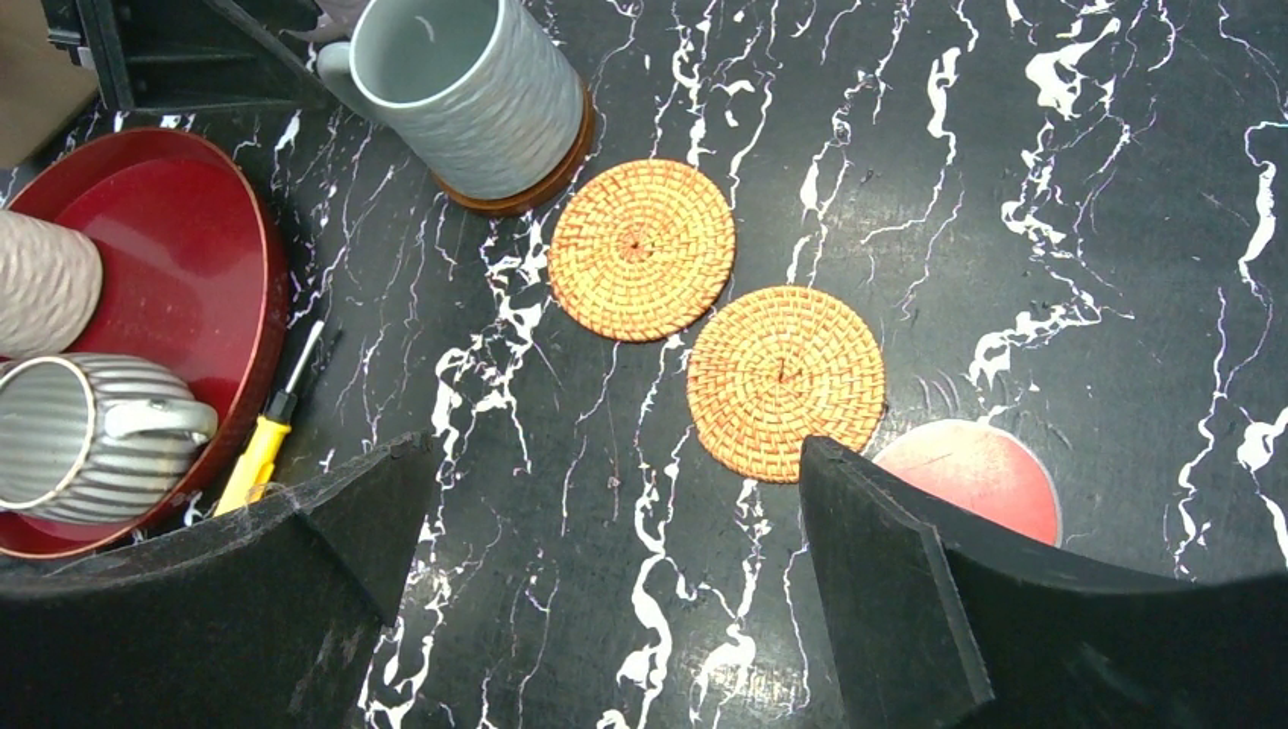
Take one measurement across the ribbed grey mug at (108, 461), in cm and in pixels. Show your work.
Actual size ≈ 9.6 cm
Opposite edges: (108, 354), (108, 523)
Size in the image = 523 − 354 = 169 px
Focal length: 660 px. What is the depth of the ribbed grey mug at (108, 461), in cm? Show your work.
Distance from the camera = focal length × actual size / size in the image = 660 × 9.6 / 169 = 37.5 cm
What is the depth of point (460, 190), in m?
0.388
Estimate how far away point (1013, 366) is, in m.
0.305
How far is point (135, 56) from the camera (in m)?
0.264
